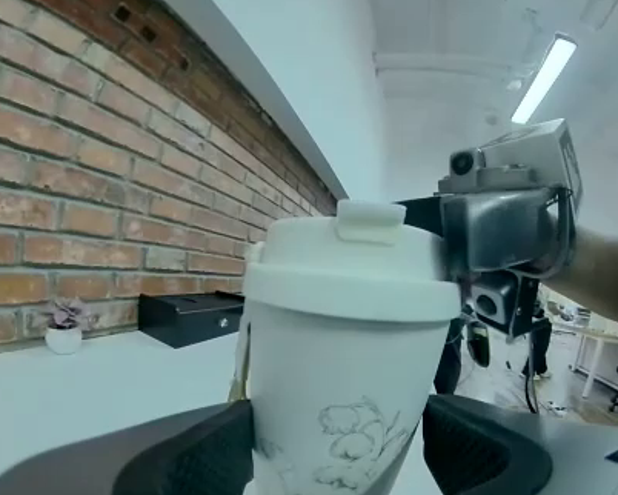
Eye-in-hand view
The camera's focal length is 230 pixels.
(1) delta depth the spot at x=172, y=265 vs the bottle at x=331, y=406?
Solution: approximately 463 millimeters
(2) What is the distance between the bottle at x=331, y=406 and the spot at x=366, y=120, measured point to point?
Solution: approximately 1960 millimeters
(3) Estimate the extra distance from the camera to the spot at x=397, y=80 compared with the spot at x=366, y=120.
Solution: approximately 462 millimeters
